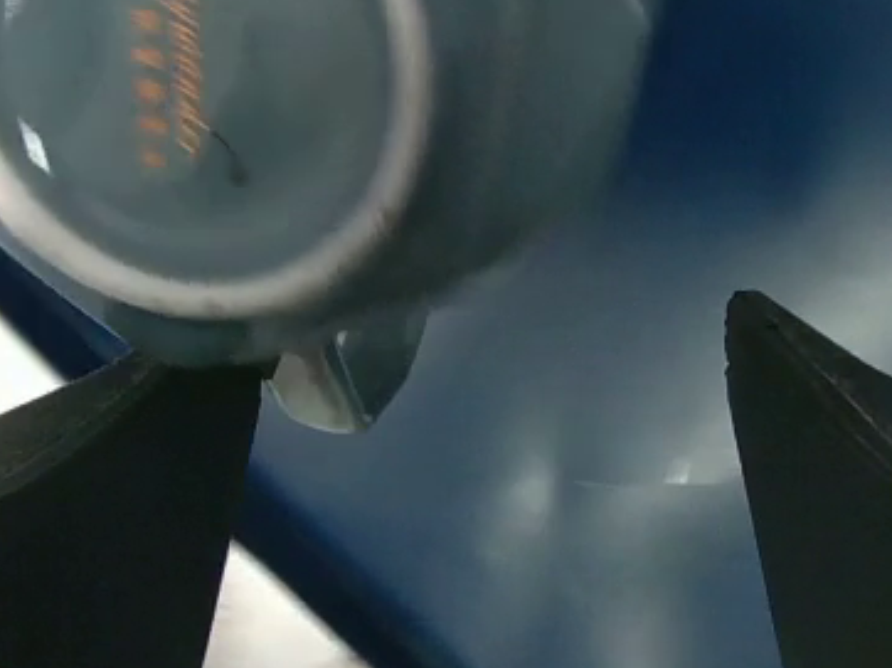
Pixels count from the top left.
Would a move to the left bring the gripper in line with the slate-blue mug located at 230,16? Yes
